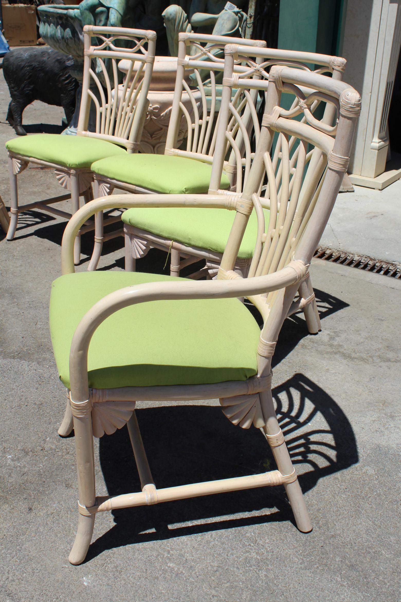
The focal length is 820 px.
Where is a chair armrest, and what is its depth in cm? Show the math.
Location: (160, 295)
Edge pixels: (71, 344), (299, 260)
Size in pixels = √((299 - 71)² + (344 - 260)²) = 243 px
Physical size ≈ 51.0 cm
Depth = focal length × physical size / size in pixels = 820 × 51.0 / 243 = 172.1 cm
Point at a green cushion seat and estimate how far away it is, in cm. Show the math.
Location: (153, 335)
Edge pixels: (50, 319), (255, 351)
Size in pixels = √((255 - 50)² + (351 - 319)²) = 207 px
Physical size ≈ 48.0 cm
Depth = focal length × physical size / size in pixels = 820 × 48.0 / 207 = 190.1 cm
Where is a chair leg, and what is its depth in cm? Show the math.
Location: (84, 484)
Edge pixels: (79, 563), (89, 407)
Size in pixels = √((89 - 79)² + (563 - 407)²) = 156 px
Physical size ≈ 36.0 cm
Depth = focal length × physical size / size in pixels = 820 × 36.0 / 156 = 189.2 cm
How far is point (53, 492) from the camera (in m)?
2.131
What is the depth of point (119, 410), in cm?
184.1
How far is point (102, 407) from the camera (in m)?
1.827
